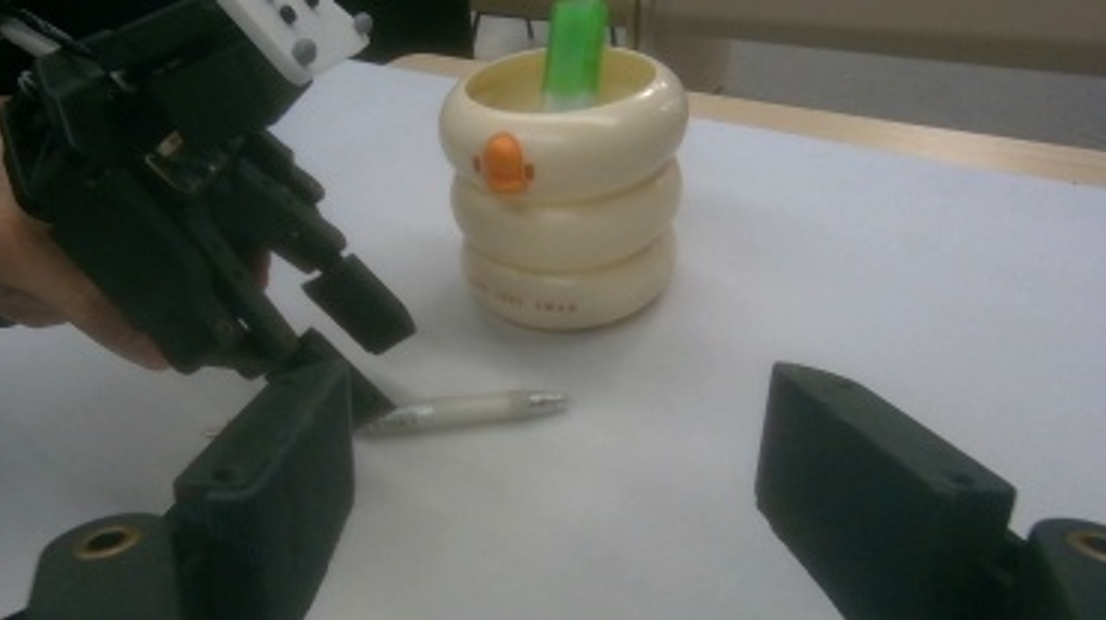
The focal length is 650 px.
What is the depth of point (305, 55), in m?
0.16
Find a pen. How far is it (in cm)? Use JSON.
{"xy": [439, 412], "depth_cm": 25.6}
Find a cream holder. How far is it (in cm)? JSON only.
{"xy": [564, 192], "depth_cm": 24.4}
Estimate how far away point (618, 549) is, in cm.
21.2
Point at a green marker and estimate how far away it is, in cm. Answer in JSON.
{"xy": [582, 49], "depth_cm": 27.2}
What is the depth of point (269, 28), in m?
0.16
